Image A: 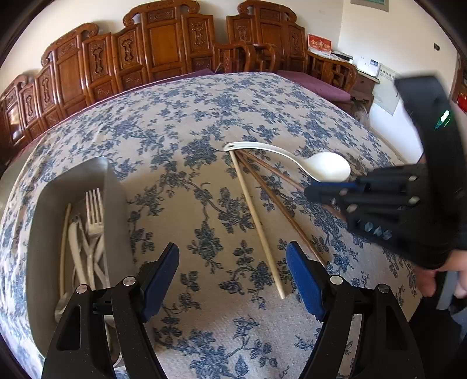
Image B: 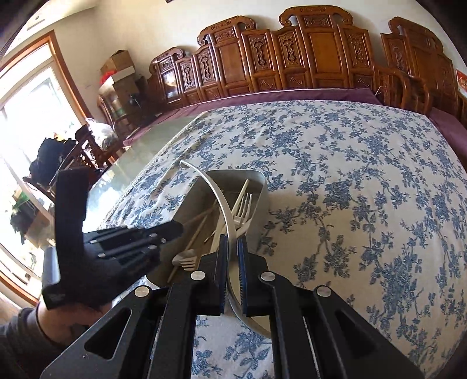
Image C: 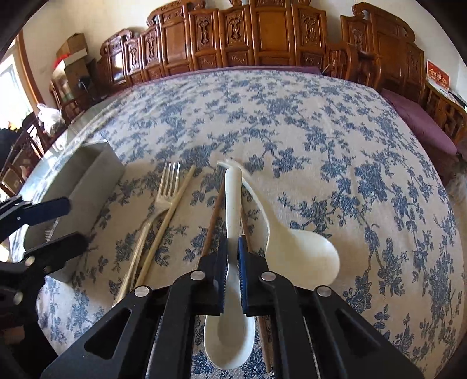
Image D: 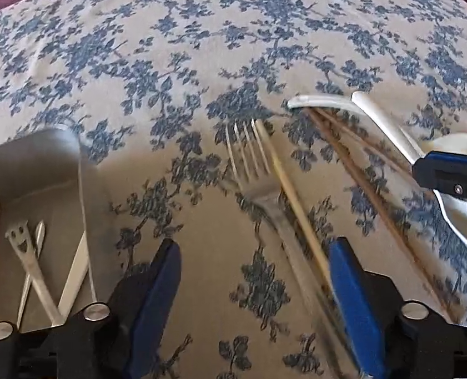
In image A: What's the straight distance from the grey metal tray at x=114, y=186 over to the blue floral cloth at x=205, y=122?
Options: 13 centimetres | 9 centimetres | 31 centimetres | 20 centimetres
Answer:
20 centimetres
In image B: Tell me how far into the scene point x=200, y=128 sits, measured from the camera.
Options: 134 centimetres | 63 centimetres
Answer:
63 centimetres
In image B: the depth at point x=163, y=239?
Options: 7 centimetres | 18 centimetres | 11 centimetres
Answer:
18 centimetres
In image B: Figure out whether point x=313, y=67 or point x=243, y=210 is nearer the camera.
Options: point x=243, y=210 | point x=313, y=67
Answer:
point x=243, y=210
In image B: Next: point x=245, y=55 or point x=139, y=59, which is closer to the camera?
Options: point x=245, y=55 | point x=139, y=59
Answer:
point x=245, y=55
